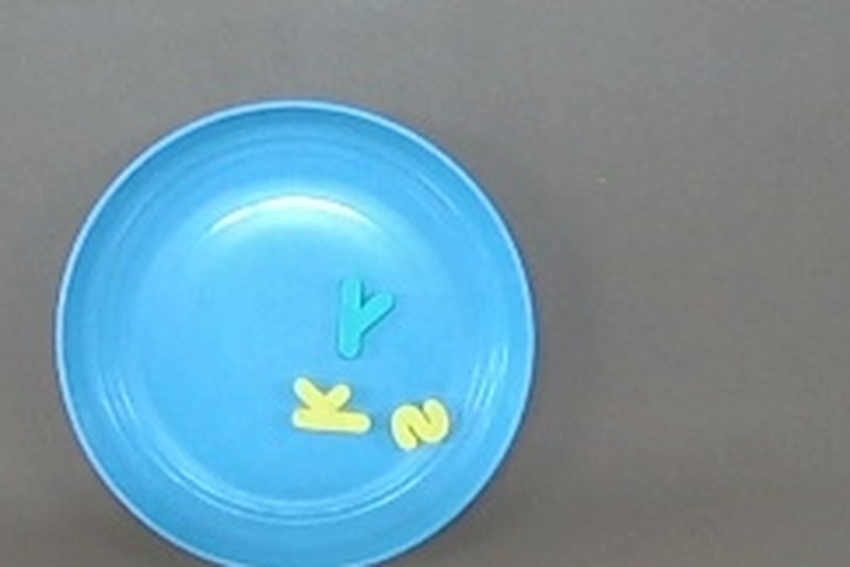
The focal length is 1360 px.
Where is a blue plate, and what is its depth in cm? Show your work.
Location: (292, 313)
Endpoints: (61, 339), (533, 339)
Span in pixels = 533 - 61 = 472 px
Real span: about 19.5 cm
Depth = focal length * real span / span in pixels = 1360 * 19.5 / 472 = 56.2 cm
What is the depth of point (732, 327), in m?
0.58
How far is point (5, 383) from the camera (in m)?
0.59
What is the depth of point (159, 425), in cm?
58.2
